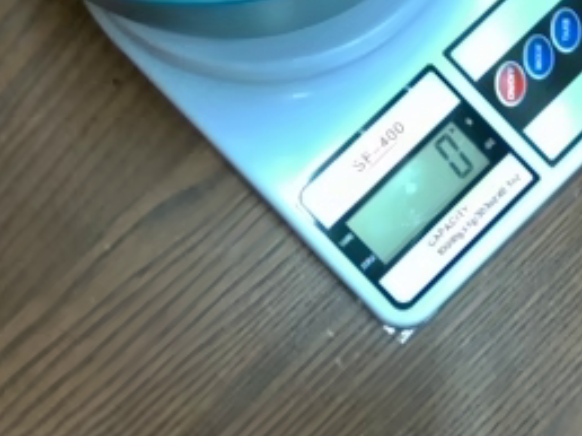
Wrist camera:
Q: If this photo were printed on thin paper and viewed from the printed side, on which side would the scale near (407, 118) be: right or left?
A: right
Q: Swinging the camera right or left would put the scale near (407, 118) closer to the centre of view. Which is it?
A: right
